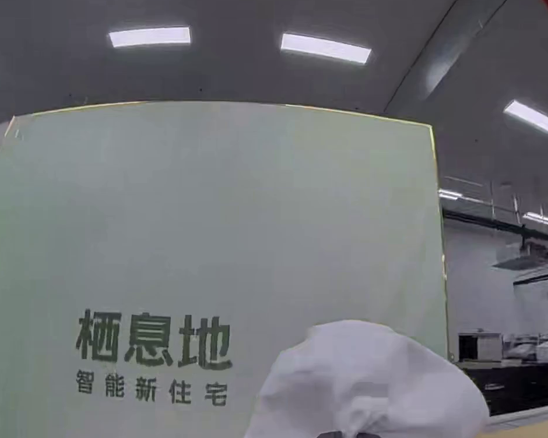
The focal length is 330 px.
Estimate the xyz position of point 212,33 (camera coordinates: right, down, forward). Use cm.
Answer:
(-91.0, -247.5, 405.9)

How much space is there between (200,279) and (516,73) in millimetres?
4466

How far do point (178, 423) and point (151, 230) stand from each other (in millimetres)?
361

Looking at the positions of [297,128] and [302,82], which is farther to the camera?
[302,82]

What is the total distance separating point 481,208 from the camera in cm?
554.3

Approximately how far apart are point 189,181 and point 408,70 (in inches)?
179.94

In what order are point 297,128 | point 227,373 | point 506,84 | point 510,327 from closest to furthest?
point 227,373, point 297,128, point 506,84, point 510,327

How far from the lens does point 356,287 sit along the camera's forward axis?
59.7cm

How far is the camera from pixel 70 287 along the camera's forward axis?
1.941ft

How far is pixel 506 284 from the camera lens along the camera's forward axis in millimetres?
5896

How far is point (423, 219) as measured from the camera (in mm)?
658

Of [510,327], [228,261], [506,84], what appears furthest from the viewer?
[510,327]

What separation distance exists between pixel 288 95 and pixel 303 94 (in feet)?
0.767

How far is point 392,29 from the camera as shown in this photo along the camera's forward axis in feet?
12.118

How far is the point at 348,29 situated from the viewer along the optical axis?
3835 millimetres

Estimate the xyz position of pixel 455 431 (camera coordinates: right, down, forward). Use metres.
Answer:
(0.078, 0.092, 0.108)

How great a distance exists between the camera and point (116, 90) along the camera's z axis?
494.3 cm

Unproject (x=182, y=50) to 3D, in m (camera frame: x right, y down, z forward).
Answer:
(-1.359, -2.385, 4.313)

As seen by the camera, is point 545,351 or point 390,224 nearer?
point 390,224

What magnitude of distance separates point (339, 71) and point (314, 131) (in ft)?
14.096

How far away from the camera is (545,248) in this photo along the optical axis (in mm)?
5034

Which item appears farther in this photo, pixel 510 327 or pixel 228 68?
pixel 510 327

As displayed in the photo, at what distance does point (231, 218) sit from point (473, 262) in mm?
6889
